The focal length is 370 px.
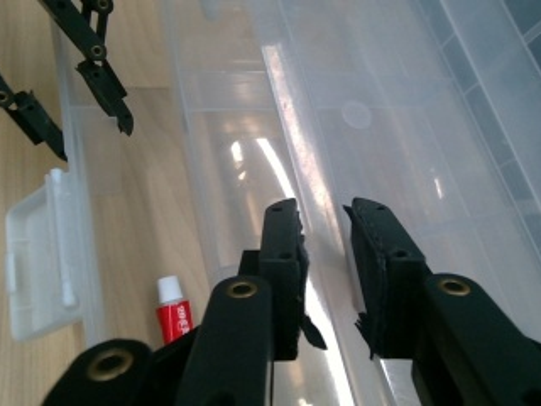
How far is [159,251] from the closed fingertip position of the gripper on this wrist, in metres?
0.18

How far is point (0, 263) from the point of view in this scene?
235 millimetres

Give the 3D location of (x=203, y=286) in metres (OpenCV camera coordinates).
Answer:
(-0.047, 0.060, 0.266)

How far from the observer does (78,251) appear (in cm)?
15.6

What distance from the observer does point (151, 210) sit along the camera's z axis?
276 mm

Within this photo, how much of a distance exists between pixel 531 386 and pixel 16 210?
0.23 meters

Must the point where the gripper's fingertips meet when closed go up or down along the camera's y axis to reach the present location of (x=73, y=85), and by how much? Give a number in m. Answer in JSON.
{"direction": "up", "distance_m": 0.063}

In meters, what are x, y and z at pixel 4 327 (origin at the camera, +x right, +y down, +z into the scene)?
(-0.155, 0.073, 0.223)

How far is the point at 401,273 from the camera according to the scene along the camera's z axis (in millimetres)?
73

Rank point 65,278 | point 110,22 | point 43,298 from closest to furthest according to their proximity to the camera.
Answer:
point 65,278, point 43,298, point 110,22

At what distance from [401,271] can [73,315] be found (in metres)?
0.14

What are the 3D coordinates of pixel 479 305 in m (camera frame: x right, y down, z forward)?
(0.037, 0.018, 0.062)

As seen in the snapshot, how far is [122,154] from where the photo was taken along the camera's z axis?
28.6cm

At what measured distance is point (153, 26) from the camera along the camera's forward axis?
34.2cm

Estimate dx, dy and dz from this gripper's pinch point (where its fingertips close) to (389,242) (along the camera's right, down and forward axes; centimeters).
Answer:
(1.0, 0.2, -3.2)

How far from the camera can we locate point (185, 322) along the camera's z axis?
9.16 inches

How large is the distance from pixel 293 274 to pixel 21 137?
0.27 meters

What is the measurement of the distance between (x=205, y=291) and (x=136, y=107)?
0.16 m

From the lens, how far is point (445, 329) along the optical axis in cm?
5.9

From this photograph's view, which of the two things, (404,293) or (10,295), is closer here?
(404,293)

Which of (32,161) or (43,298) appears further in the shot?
(32,161)

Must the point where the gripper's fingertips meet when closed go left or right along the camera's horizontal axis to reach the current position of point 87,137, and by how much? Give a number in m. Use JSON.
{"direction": "left", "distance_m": 0.110}

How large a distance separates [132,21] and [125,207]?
0.18 meters

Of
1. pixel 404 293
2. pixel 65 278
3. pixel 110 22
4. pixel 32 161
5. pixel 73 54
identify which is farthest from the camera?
pixel 110 22

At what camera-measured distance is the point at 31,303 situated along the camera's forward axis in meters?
0.18

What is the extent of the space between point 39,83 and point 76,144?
151 mm

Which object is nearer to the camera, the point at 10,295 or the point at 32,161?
the point at 10,295
